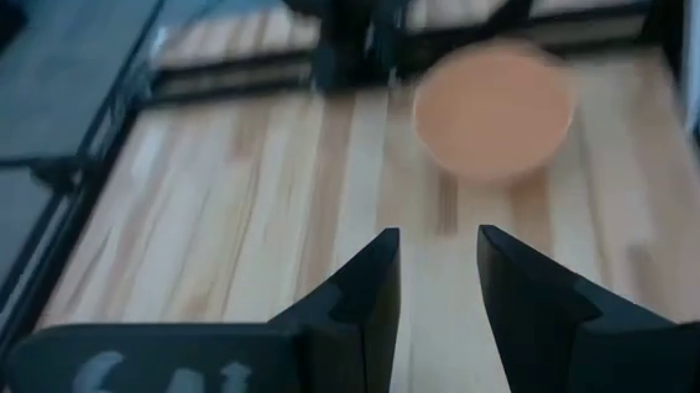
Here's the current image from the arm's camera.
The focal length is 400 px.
Quick sanity check: is the orange bowl @ (492, 113) closer than 20 inches to the end effector tips? Format: JSON
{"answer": true}
